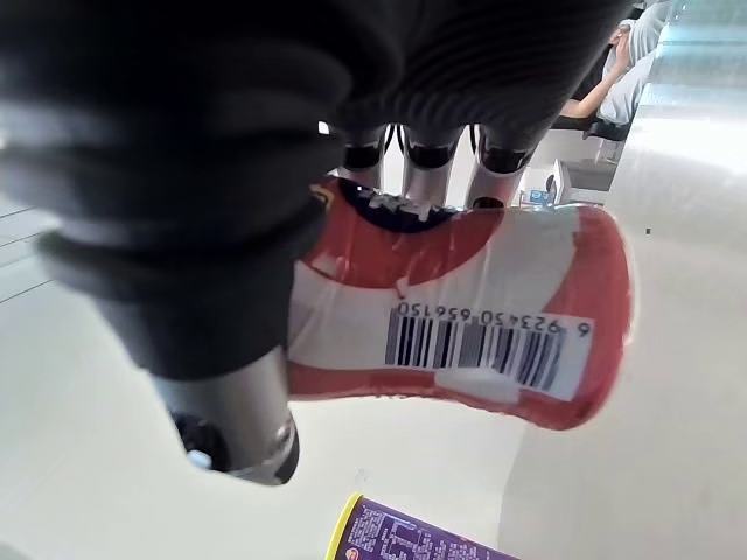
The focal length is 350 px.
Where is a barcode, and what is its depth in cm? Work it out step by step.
Pixel: (467, 337)
Opposite edges: (387, 338), (557, 361)
Apparent span = sqrt((557 - 387)**2 + (361 - 338)**2) = 172 px
Physical span ~ 4.2 cm
Distance from the camera = focal length * physical span / apparent span = 350 * 4.2 / 172 = 8.5 cm
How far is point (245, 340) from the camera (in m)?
0.07
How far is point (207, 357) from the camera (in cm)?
6.6
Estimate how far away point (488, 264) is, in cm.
8.9
